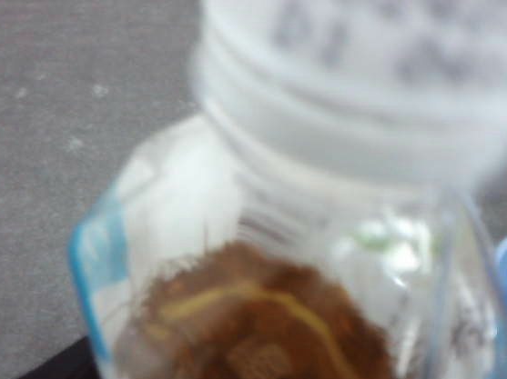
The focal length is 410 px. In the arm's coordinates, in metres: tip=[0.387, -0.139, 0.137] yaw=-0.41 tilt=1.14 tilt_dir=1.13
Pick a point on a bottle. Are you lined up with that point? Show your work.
Bottle: pixel (283, 268)
Where the gripper would land, going straight down: (241, 370)
Error right in the image ~ 0.037 m
Error up in the image ~ 0.124 m
Image right, in the arm's axes = (cos(yaw), sin(yaw)) = (cos(-0.41), sin(-0.41)) = (0.917, -0.399)
Image up, in the arm's axes = (-sin(yaw), cos(yaw)) = (0.399, 0.917)
Move = error right * image right + error up * image up = 0.037 * (0.917, -0.399) + 0.124 * (0.399, 0.917) = (0.083, 0.099) m
New position = tip + move = (0.387, -0.139) + (0.083, 0.099) = (0.470, -0.040) m
Distance to move = sqrt(0.083**2 + 0.099**2) = 0.129 m
Lined up (within 0.02 m)? 0.129 >= 0.02, so no
